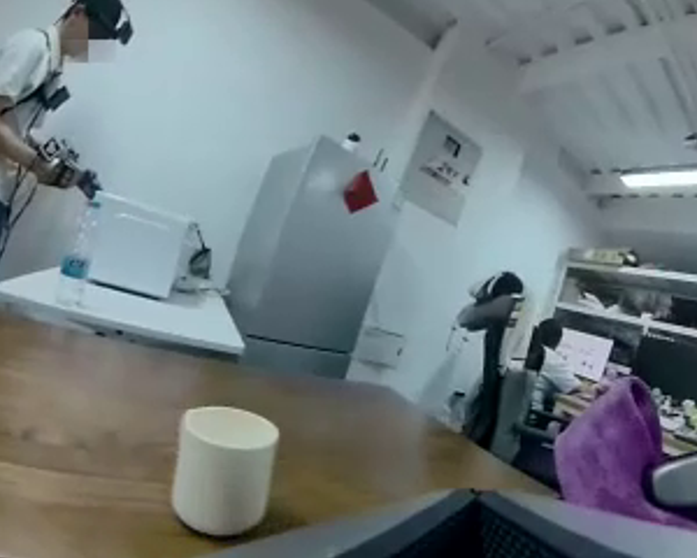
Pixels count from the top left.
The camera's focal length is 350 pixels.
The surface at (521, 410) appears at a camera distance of 126 centimeters.
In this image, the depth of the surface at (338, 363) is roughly 175 centimeters.
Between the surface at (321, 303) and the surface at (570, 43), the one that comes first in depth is the surface at (321, 303).
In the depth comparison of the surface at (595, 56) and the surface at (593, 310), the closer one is the surface at (595, 56).
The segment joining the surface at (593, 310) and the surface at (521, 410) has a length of 229 centimeters.
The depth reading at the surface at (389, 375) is 234 centimeters.
